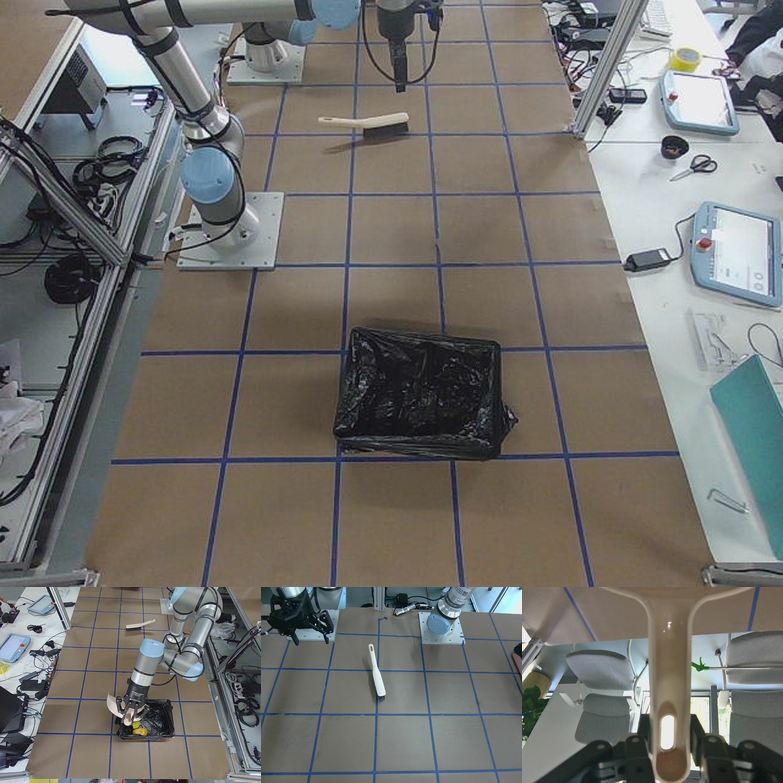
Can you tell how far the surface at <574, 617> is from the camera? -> approximately 595 millimeters
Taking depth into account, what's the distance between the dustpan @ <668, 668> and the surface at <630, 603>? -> approximately 449 millimeters
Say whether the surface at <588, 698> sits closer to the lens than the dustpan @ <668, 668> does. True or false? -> false
